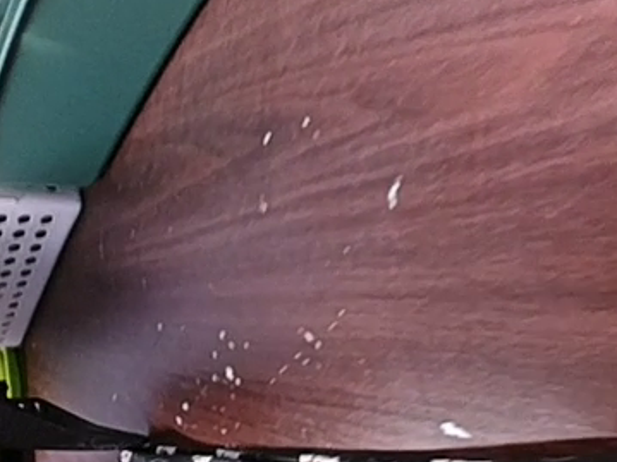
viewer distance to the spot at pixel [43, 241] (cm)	36.3
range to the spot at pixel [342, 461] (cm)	17.0
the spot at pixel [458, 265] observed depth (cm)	14.8
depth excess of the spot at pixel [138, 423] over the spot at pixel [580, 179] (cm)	15.8
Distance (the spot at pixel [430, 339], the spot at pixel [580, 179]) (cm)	5.8
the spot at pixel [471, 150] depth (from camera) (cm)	14.8
